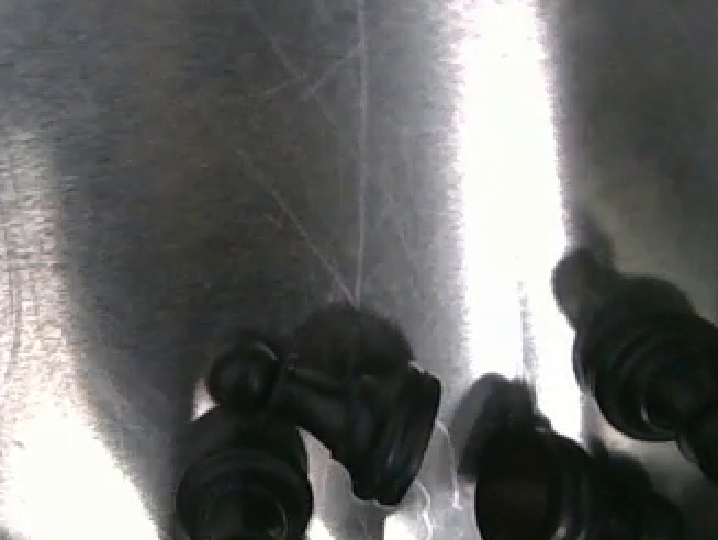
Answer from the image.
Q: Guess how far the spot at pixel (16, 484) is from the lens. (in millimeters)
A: 99 mm.
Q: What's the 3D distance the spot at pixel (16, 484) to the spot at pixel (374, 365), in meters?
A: 0.045 m.
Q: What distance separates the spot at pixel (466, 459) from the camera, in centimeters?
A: 10.7 cm.
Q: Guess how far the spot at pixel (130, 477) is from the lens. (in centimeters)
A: 10.1 cm.
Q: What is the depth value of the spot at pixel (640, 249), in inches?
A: 4.0 in.
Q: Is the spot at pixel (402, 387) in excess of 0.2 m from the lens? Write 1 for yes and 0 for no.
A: 0
